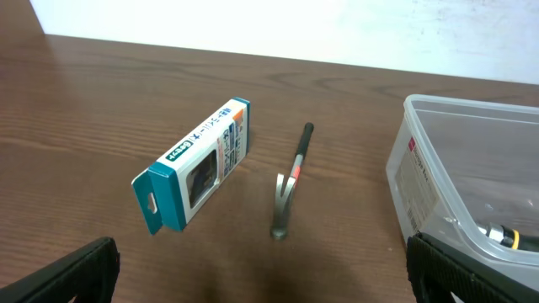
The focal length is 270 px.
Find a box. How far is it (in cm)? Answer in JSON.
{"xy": [174, 186], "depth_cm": 22.4}
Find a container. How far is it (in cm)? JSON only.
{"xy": [463, 167], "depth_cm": 33.3}
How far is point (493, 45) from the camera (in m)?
0.532
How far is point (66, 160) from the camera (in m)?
0.324
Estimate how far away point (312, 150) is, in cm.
36.9
